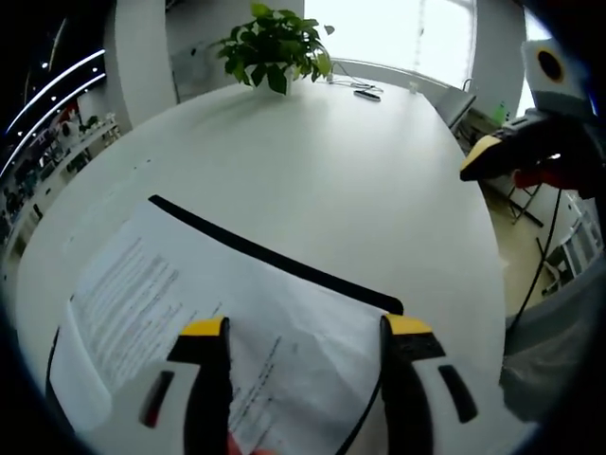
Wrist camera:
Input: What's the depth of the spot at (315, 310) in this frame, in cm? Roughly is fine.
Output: Maybe 12 cm.
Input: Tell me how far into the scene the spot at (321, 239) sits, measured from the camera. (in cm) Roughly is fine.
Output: About 17 cm from the camera.
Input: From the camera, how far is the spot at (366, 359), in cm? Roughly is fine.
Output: Roughly 10 cm from the viewpoint.
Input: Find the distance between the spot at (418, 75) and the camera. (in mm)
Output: 1284 mm from the camera.
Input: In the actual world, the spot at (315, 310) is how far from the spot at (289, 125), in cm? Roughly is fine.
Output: 35 cm or so.
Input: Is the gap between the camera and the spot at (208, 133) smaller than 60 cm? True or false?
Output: true
